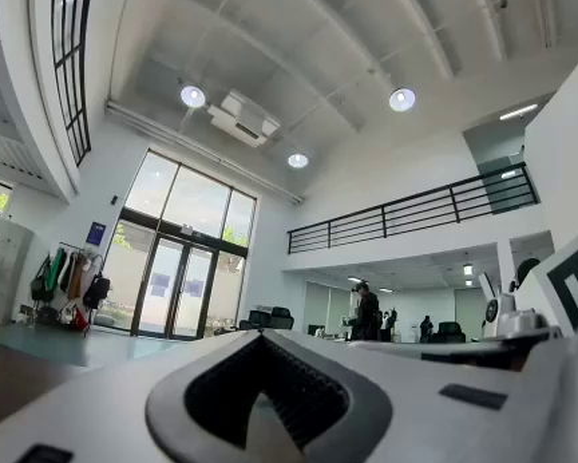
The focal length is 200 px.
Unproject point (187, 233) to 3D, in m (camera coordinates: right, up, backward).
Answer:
(-2.548, -0.051, -4.715)

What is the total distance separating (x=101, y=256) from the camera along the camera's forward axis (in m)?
2.908

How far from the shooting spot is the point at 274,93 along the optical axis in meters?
4.598

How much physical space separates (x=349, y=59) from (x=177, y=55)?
390.6cm

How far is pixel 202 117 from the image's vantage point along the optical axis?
4858 mm

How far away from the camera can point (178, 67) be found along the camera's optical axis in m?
3.493

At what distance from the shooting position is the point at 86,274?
2.560m

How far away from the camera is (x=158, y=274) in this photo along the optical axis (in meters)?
4.035

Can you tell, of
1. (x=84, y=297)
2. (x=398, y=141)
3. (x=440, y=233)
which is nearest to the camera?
(x=84, y=297)

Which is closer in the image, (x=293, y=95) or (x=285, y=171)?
(x=293, y=95)

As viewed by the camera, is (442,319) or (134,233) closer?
(134,233)

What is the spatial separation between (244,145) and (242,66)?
2.434 meters

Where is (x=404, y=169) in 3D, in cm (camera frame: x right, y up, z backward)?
(280.7, 147.8, -452.5)

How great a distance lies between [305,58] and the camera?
3.854m

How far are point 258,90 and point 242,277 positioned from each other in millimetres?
5116

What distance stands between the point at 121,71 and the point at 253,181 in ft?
15.117

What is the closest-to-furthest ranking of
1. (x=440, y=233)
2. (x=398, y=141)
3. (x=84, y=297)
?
(x=84, y=297), (x=440, y=233), (x=398, y=141)

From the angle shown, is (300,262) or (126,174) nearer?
(126,174)

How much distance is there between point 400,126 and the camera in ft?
15.825

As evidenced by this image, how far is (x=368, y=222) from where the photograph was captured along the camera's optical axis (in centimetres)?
484.8

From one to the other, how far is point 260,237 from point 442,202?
186.25 inches

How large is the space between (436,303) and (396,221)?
14.611 ft

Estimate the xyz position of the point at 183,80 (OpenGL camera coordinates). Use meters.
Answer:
(-2.417, 3.674, -3.786)
